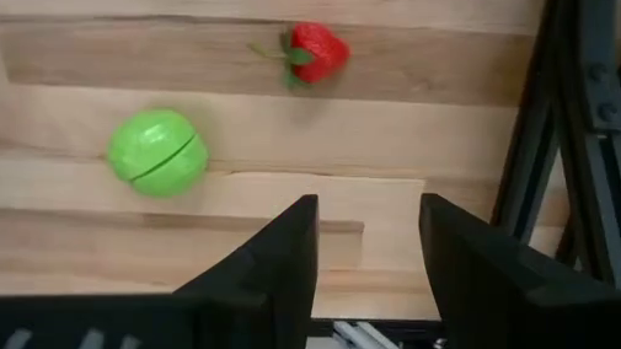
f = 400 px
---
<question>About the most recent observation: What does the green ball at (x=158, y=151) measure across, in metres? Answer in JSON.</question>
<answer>{"answer_m": 0.046}</answer>
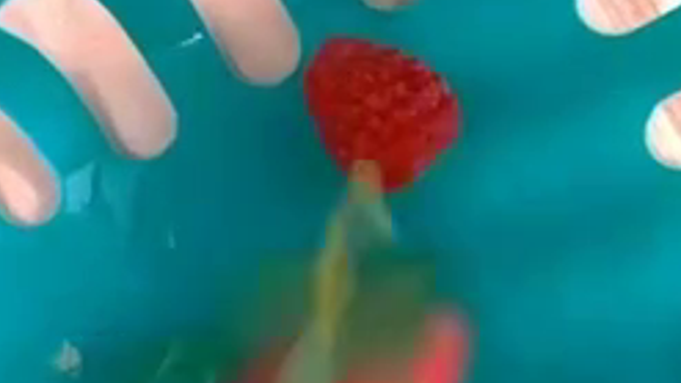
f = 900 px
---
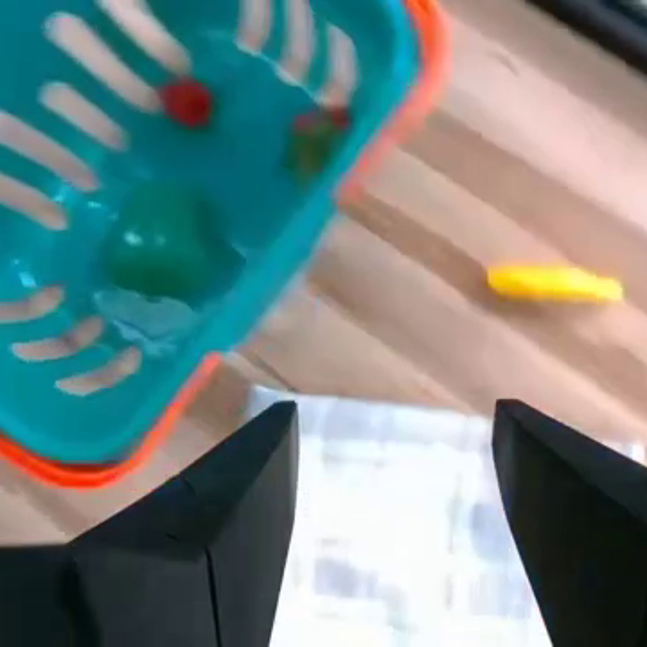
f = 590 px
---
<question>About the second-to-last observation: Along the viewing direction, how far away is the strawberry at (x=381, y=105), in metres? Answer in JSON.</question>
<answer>{"answer_m": 0.153}</answer>
